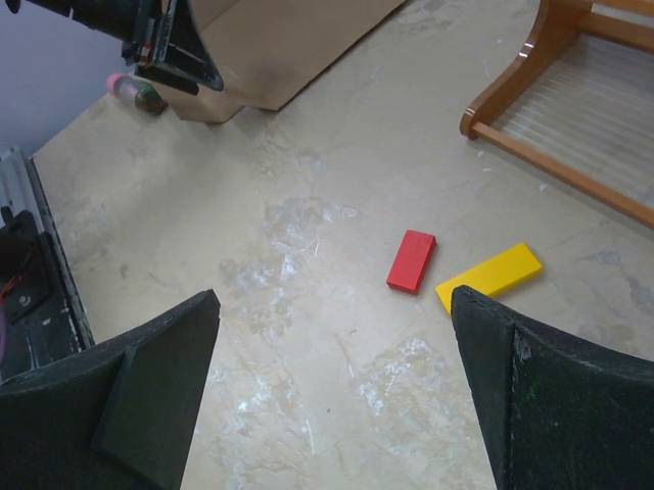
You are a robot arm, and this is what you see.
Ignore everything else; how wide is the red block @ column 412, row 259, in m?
0.03
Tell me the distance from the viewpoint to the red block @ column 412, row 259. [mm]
376
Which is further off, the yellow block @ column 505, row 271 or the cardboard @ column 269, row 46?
cardboard
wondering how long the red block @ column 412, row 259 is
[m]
0.06
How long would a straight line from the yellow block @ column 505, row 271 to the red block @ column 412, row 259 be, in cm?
8
